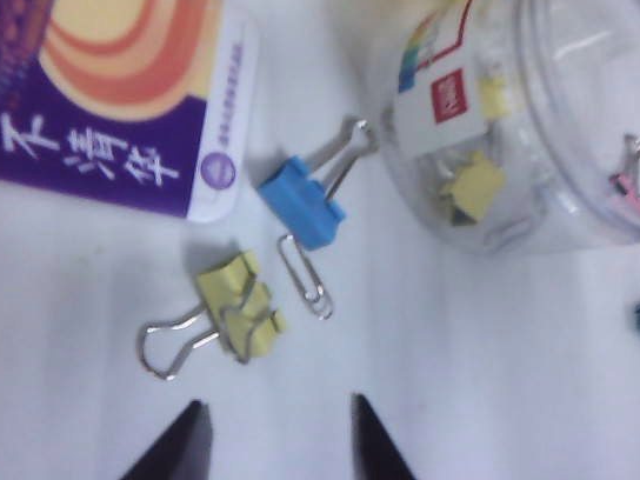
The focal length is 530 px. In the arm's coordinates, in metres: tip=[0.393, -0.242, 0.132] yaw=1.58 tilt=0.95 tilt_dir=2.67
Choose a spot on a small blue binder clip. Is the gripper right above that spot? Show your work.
Small blue binder clip: pixel (301, 202)
Spot straight below the gripper: (184, 396)
Gap right in the picture ≈ 0.024 m
Gap up in the picture ≈ 0.053 m
Picture right, in the arm's axes = (cos(yaw), sin(yaw)) = (cos(1.58), sin(1.58)) = (-0.009, 1.000)
Picture up, in the arm's axes = (-sin(yaw), cos(yaw)) = (-1.000, -0.009)
Move = gap right × picture right + gap up × picture up = 0.024 × (-0.009, 1.000) + 0.053 × (-1.000, -0.009) = (-0.053, 0.024) m
New position = tip + move = (0.393, -0.242) + (-0.053, 0.024) = (0.340, -0.218) m
Distance to move = √((-0.053)² + 0.024²) = 0.058 m
Lined up (within 0.02 m)? 0.058 ≥ 0.02, so no
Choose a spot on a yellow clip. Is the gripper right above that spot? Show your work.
Yellow clip: pixel (468, 197)
Spot straight below the gripper: (184, 396)
Gap right in the picture ≈ 0.077 m
Gap up in the picture ≈ 0.061 m
Picture right, in the arm's axes = (cos(yaw), sin(yaw)) = (cos(1.58), sin(1.58)) = (-0.009, 1.000)
Picture up, in the arm's axes = (-sin(yaw), cos(yaw)) = (-1.000, -0.009)
Move = gap right × picture right + gap up × picture up = 0.077 × (-0.009, 1.000) + 0.061 × (-1.000, -0.009) = (-0.062, 0.076) m
New position = tip + move = (0.393, -0.242) + (-0.062, 0.076) = (0.331, -0.166) m
Distance to move = √((-0.062)² + 0.076²) = 0.098 m
Lined up (within 0.02 m)? 0.098 ≥ 0.02, so no
